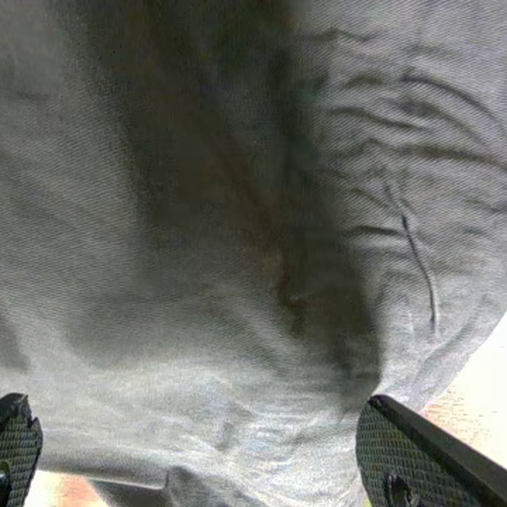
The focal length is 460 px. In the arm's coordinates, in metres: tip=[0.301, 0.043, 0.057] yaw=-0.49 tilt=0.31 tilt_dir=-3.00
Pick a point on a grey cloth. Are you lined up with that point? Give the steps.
Grey cloth: at (186, 211)
Where the gripper would land: (240, 270)
Error right in the image ≈ -0.018 m
Error up in the image ≈ 0.015 m
Image right, in the arm's axes = (cos(yaw), sin(yaw)) = (cos(-0.49), sin(-0.49)) = (0.882, -0.471)
Image up, in the arm's axes = (-sin(yaw), cos(yaw)) = (0.471, 0.882)
Move = error right · image right + error up · image up = -0.018 · (0.882, -0.471) + 0.015 · (0.471, 0.882) = (-0.009, 0.022) m
Target = tip + move = (0.301, 0.043) + (-0.009, 0.022) = (0.292, 0.065) m
Length of the move = √((-0.009)² + 0.022²) = 0.024 m
Lined up (within 0.02 m)? 0.024 ≥ 0.02, so no
